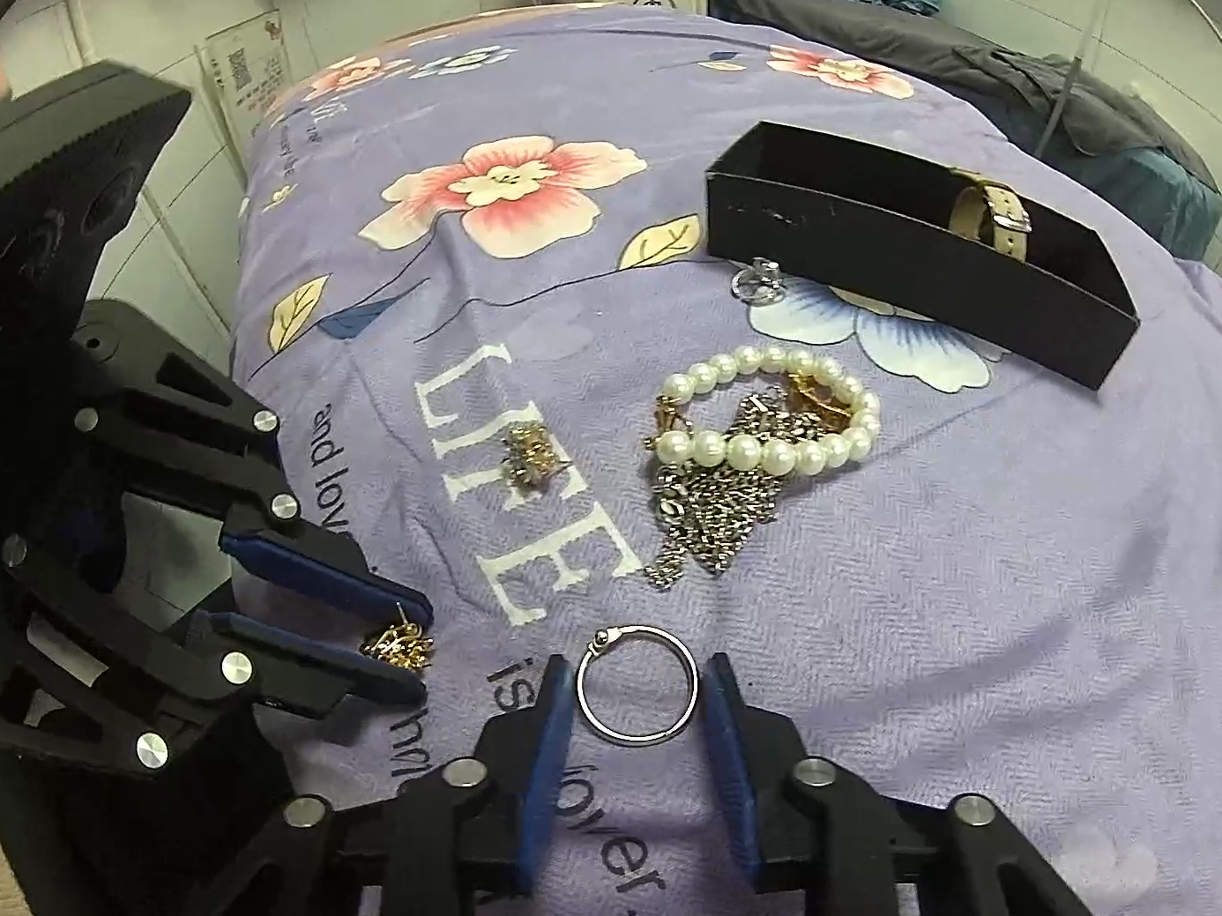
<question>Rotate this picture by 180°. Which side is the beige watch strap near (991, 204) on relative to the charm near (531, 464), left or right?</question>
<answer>left</answer>
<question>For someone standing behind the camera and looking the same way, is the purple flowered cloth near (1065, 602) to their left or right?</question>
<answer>right</answer>
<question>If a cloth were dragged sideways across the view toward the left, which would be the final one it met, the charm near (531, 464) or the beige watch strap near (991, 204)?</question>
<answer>the charm</answer>
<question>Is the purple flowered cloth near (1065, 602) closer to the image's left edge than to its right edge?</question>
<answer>no</answer>
